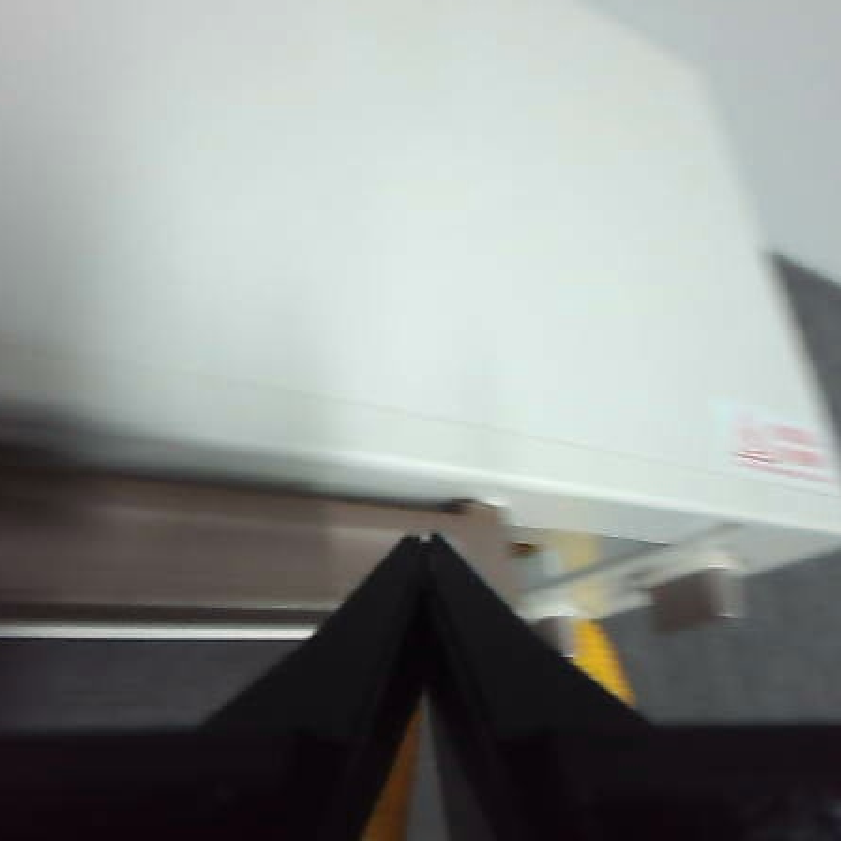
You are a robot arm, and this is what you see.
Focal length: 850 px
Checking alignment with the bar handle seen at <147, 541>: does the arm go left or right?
left
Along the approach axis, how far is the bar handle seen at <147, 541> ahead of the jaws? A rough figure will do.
3 cm
